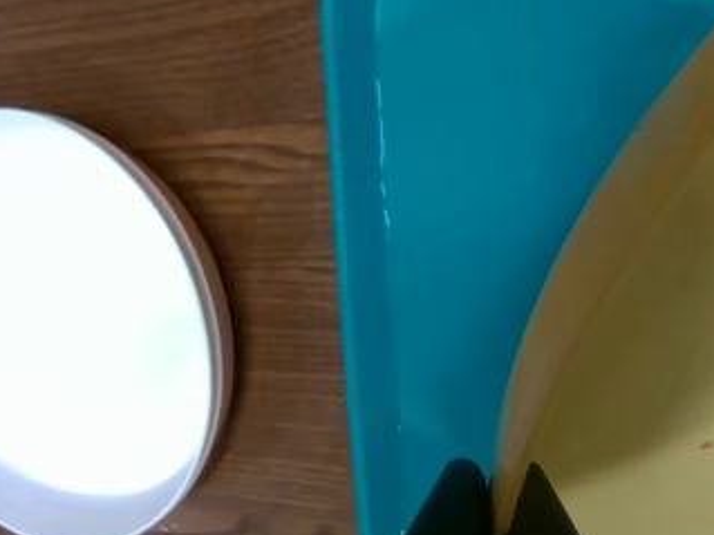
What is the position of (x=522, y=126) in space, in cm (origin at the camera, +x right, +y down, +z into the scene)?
(5.5, -4.7, 23.6)

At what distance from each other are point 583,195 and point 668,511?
14.5 cm

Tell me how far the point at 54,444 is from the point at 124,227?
112 millimetres

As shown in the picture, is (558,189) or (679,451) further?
(558,189)

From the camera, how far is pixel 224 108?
29.4cm

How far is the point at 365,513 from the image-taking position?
0.283 metres

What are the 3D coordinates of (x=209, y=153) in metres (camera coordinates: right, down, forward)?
(-0.056, -0.045, 0.301)

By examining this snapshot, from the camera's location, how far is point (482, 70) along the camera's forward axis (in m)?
0.240

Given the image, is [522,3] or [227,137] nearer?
[522,3]

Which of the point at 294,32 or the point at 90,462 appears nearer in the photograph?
the point at 294,32

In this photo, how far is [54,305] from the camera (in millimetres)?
345

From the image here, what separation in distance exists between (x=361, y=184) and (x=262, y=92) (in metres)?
0.057

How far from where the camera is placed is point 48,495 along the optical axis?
0.357 meters

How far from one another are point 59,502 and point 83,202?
0.136 metres

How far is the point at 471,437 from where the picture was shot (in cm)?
26.6

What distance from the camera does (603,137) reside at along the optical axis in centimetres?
22.4

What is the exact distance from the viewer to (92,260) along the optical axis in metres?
0.330
